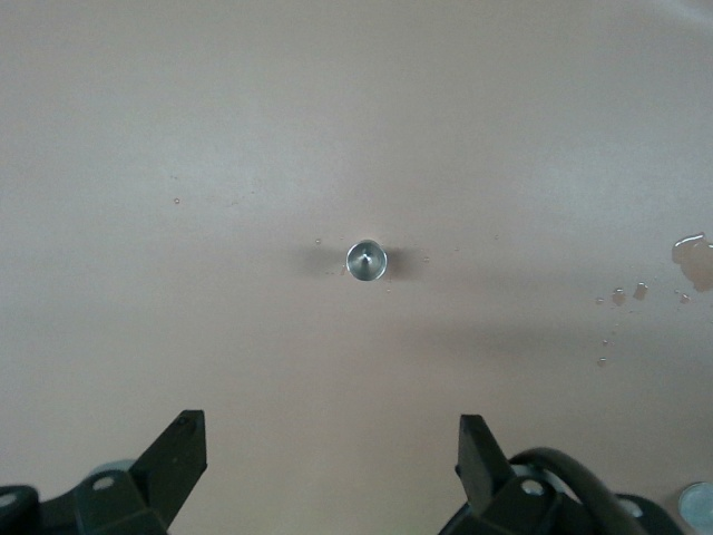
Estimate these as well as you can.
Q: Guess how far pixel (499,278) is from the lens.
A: 0.630 meters
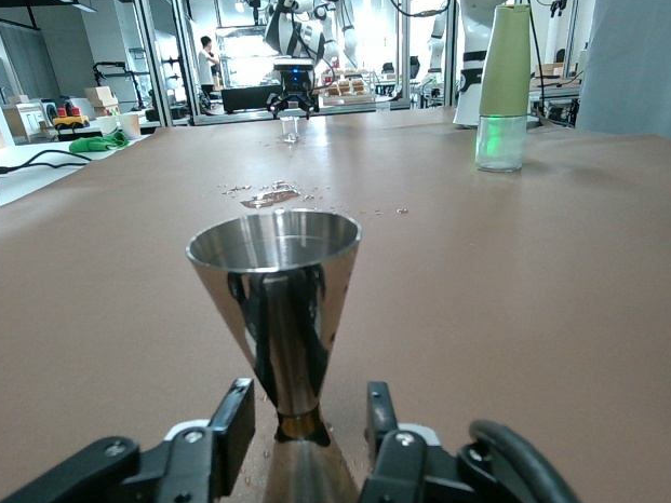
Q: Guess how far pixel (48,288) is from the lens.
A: 0.370 meters
